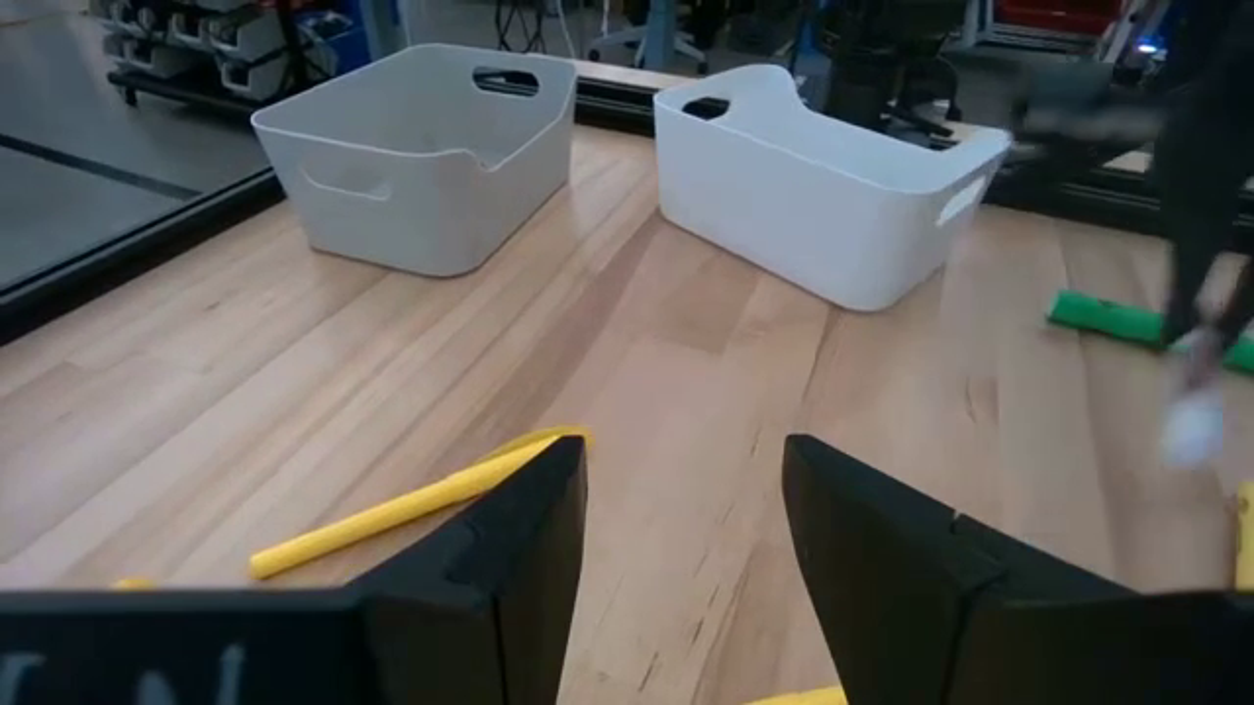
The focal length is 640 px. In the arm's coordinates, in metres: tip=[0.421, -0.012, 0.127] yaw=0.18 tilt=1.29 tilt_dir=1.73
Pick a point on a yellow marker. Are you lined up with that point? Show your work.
Yellow marker: at (289, 555)
Where the gripper would land if lowered straight down: below the image
Gap right in the image ≈ -0.129 m
Gap up in the image ≈ 0.068 m
Image right, in the arm's axes = (cos(yaw), sin(yaw)) = (cos(0.18), sin(0.18)) = (0.984, 0.179)
Image up, in the arm's axes = (-sin(yaw), cos(yaw)) = (-0.179, 0.984)
Move = gap right · image right + gap up · image up = -0.129 · (0.984, 0.179) + 0.068 · (-0.179, 0.984) = (-0.139, 0.044) m
Goal = tip + move = (0.421, -0.012) + (-0.139, 0.044) = (0.282, 0.032) m
Length of the move = √((-0.139)² + 0.044²) = 0.146 m
Lined up (within 0.02 m)? 0.146 ≥ 0.02, so no
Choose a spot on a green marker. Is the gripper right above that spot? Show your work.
Green marker: at (1082, 312)
Where the gripper would land if lowered straight down: below the image
Gap right in the image ≈ 0.259 m
Gap up in the image ≈ 0.234 m
Image right, in the arm's axes = (cos(yaw), sin(yaw)) = (cos(0.18), sin(0.18)) = (0.984, 0.179)
Image up, in the arm's axes = (-sin(yaw), cos(yaw)) = (-0.179, 0.984)
Move = gap right · image right + gap up · image up = 0.259 · (0.984, 0.179) + 0.234 · (-0.179, 0.984) = (0.213, 0.277) m
Goal = tip + move = (0.421, -0.012) + (0.213, 0.277) = (0.634, 0.265) m
Length of the move = √(0.213² + 0.277²) = 0.349 m
Lined up (within 0.02 m)? 0.349 ≥ 0.02, so no
